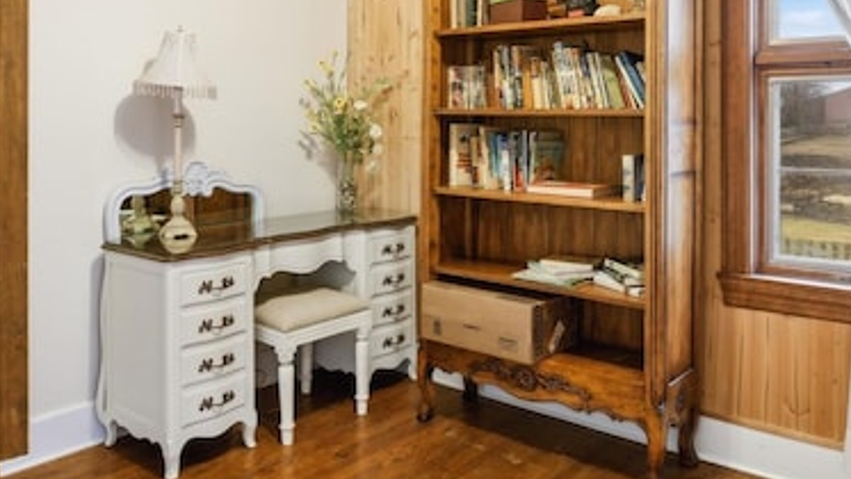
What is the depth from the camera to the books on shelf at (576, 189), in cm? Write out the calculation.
Edges: (527, 186), (615, 193)
Real size across the view ≈ 34.7 cm
Size in pixels = √((615 − 527)² + (193 − 186)²) = 88 px
Focal length ≈ 750 px
Distance = focal length × real size ÷ size in pixels = 750 × 34.7 ÷ 88 = 295.7 cm
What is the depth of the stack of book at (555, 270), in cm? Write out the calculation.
Edges: (516, 272), (594, 276)
Real size across the view ≈ 30.5 cm
Size in pixels = √((594 − 516)² + (276 − 272)²) = 78 px
Distance = focal length × real size ÷ size in pixels = 750 × 30.5 ÷ 78 = 293.3 cm
